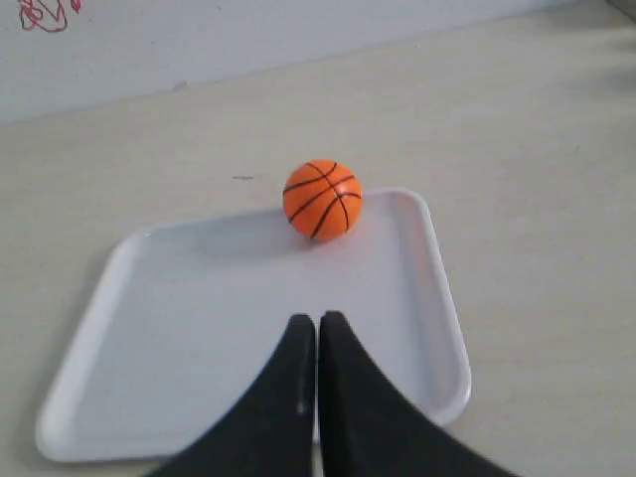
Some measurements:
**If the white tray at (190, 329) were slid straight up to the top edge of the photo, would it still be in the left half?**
yes

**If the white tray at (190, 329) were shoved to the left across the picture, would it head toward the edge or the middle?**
the edge

